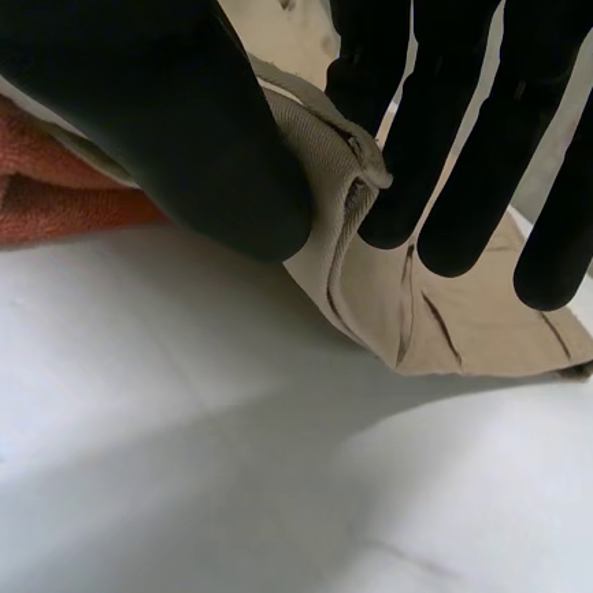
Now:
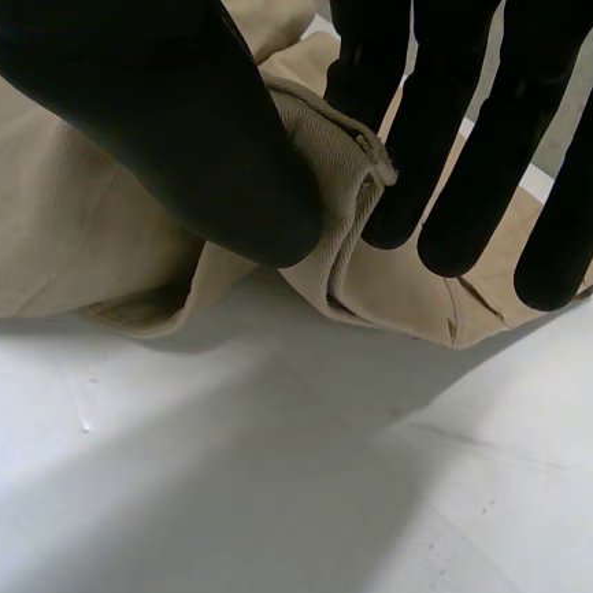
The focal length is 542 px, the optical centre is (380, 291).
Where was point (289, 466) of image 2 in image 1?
[210, 585]
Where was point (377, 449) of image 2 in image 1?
[319, 571]
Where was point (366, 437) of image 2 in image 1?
[310, 553]
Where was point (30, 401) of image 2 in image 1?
out of view
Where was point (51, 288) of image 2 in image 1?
moved
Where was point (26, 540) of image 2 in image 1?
out of view
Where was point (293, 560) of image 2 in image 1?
out of view
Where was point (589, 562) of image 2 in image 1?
out of view
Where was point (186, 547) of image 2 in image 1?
out of view
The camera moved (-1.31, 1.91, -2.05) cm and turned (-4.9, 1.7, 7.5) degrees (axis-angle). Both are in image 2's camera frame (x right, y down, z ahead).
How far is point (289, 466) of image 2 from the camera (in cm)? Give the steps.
Match in image 1: (210, 585)
Lens distortion: small
With the camera's turn undone = (210, 585) rotated by (4.9, -1.7, -7.5) degrees = (236, 549)
Parallax in y = 549 - 466 = 83 px
Pixels from centre = 549 - 291 = 258 px
Depth = (focal length * move down - pixels from centre * move ahead) / parallax = (542 * 1.91 - 258 * (-2.05)) / 83 = (1035.22 - (-528.9)) / 83 = 1564.12 / 83 = 18.8 cm
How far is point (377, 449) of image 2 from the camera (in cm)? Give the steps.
Match in image 1: (319, 571)
Lens distortion: small
With the camera's turn undone = (319, 571) rotated by (4.9, -1.7, -7.5) degrees = (338, 522)
Parallax in y = 522 - 449 = 73 px
Pixels from centre = 522 - 291 = 231 px
Depth = (focal length * move down - pixels from centre * move ahead) / parallax = (542 * 1.91 - 231 * (-2.05)) / 73 = (1035.22 - (-473.55)) / 73 = 1508.77 / 73 = 20.7 cm
